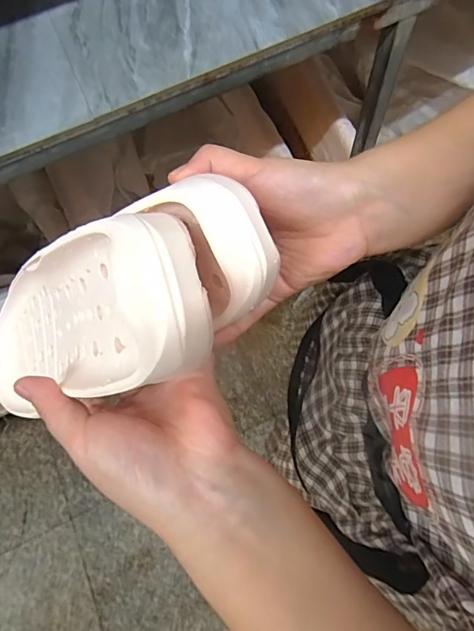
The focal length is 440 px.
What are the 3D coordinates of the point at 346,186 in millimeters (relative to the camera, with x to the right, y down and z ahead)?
(58, -70, 227)

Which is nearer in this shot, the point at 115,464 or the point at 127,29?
the point at 115,464

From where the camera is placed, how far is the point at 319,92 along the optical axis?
0.902m

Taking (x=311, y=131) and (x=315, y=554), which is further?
(x=311, y=131)

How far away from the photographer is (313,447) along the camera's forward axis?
41.8cm

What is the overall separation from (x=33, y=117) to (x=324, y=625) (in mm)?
517

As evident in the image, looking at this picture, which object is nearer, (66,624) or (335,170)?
(335,170)

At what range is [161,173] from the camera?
1.133m

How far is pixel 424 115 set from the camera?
118.6cm

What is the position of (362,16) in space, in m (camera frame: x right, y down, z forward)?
(0.150, -0.360, 0.492)

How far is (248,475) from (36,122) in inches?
17.45

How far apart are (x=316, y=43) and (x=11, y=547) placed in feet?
4.607

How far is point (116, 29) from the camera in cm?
49.9

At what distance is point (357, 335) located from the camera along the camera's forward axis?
38.1 cm

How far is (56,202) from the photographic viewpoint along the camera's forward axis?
0.892 meters

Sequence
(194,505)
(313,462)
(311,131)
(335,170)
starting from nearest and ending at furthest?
(194,505) < (335,170) < (313,462) < (311,131)

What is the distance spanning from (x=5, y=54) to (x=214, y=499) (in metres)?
0.572

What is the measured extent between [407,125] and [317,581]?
1283 millimetres

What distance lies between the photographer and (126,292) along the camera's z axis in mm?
161

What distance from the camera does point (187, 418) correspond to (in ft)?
0.741

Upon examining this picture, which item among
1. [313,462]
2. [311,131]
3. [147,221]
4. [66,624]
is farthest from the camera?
[66,624]

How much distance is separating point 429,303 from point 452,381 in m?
0.050

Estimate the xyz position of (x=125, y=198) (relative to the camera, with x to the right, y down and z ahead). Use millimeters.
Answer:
(-299, -323, 1166)
